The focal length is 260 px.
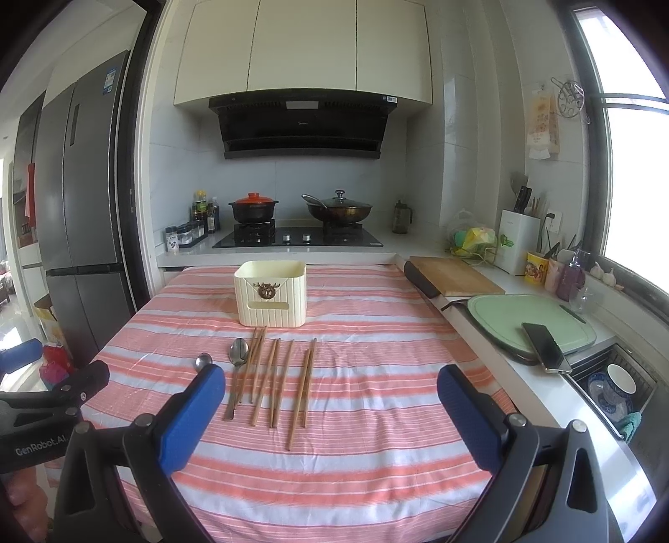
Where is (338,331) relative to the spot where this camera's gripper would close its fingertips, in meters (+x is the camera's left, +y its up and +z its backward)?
(-0.017, -0.063, -0.455)

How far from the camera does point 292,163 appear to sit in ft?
4.500

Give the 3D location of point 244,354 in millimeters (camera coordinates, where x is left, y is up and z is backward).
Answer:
(168, -130, -474)

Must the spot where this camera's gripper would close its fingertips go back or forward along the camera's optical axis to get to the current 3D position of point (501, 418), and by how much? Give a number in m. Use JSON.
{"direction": "back", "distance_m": 0.065}

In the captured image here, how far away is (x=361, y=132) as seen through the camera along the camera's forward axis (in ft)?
3.895

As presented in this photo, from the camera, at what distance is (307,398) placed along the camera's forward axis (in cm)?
39.1

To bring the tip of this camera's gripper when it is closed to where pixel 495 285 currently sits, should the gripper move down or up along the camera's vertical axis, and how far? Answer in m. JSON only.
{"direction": "up", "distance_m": 0.046}

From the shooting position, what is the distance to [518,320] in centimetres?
47.9

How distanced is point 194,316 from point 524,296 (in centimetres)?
94.7

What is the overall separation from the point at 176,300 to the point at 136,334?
203 mm

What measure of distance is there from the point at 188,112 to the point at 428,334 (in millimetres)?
1527

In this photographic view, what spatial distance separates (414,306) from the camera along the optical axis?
71.2 cm

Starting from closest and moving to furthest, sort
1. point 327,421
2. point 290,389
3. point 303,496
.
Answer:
point 303,496, point 327,421, point 290,389

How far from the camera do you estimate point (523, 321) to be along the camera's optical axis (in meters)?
0.476

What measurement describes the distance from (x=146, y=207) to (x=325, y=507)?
3.683ft

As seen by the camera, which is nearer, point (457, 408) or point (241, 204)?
point (457, 408)

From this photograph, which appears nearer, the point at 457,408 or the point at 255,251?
the point at 457,408

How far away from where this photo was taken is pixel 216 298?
71.4cm

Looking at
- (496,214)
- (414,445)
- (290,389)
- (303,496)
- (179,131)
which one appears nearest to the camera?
(303,496)

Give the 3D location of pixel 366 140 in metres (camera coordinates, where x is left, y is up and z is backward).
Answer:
(-0.201, 0.809, -1.226)

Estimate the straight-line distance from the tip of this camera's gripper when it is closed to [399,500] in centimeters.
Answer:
25.0

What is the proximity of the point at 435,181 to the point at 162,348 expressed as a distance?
48.57 inches

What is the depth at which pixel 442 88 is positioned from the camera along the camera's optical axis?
0.829 metres

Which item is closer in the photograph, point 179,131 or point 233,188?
point 179,131

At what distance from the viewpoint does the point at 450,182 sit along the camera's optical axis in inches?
39.41

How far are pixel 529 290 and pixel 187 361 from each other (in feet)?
3.382

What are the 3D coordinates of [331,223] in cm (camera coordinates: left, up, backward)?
(-0.6, 30.9, -119.5)
